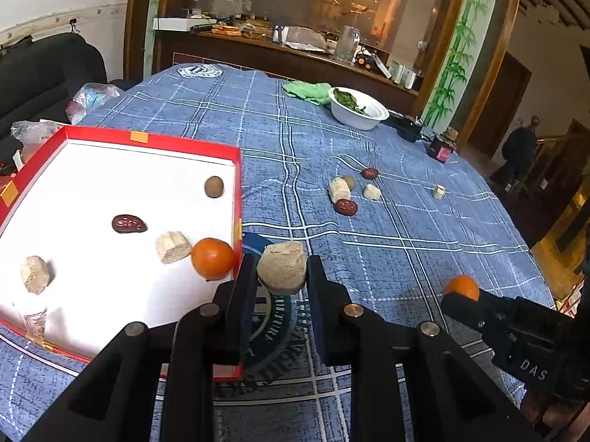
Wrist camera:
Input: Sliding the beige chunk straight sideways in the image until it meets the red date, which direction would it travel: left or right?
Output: Left.
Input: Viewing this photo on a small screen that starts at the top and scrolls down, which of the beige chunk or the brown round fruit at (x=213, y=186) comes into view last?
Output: The beige chunk.
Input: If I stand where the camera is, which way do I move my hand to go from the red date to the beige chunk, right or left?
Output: Right.
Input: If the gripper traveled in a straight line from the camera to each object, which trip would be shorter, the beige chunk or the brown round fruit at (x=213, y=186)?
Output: The beige chunk.
